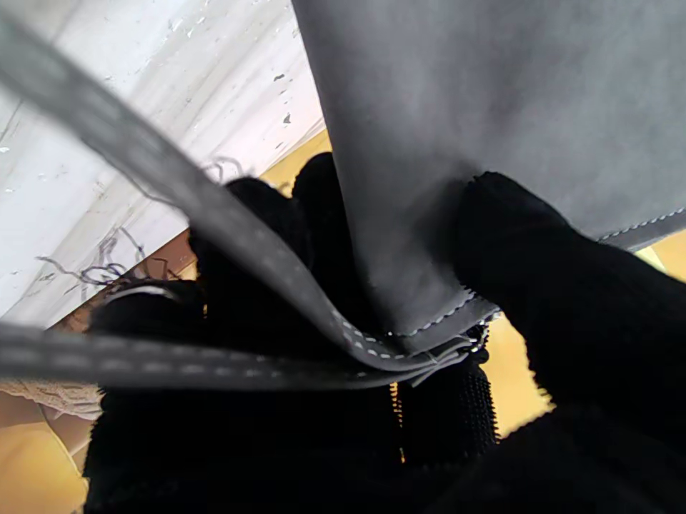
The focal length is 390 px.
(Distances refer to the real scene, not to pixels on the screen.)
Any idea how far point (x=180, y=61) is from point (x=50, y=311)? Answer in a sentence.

The estimated distance from point (x=50, y=311) to point (x=180, y=61) is 35.7 centimetres.

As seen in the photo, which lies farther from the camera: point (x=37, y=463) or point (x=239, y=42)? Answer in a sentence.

Measured from the camera, the farther of point (x=37, y=463) and point (x=239, y=42) is point (x=37, y=463).

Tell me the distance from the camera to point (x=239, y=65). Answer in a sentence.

As far as I can tell, point (x=239, y=65) is 27.8 centimetres from the camera.

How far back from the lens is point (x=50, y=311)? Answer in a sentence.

Measured from the camera, point (x=50, y=311) is 43.7 centimetres away.

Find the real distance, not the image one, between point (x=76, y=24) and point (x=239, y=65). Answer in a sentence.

Measured in 3D, the distance from point (x=76, y=24) to point (x=239, y=65) is 12.3 centimetres.

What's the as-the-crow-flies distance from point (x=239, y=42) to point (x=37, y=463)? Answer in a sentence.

The straight-line distance between point (x=239, y=42) and point (x=37, y=463) is 50.8 centimetres.

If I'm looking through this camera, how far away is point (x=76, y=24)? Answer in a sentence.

From the lens, point (x=76, y=24) is about 16.8 centimetres away.

